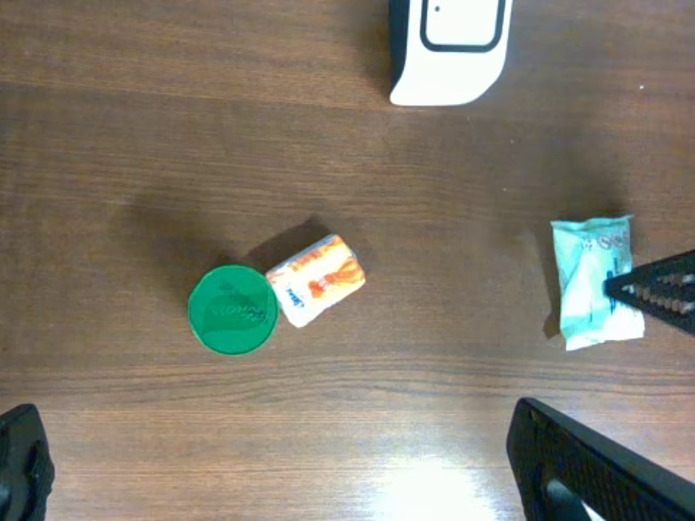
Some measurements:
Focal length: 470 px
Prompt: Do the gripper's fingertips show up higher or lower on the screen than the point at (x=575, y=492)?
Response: higher

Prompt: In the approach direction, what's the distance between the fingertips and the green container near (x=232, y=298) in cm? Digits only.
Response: 22.2

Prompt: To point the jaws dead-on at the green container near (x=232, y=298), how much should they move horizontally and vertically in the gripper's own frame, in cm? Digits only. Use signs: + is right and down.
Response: (-3.5, 10.2)

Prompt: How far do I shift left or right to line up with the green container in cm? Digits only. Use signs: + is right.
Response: -3.5

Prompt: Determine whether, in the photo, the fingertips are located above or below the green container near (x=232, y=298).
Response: below

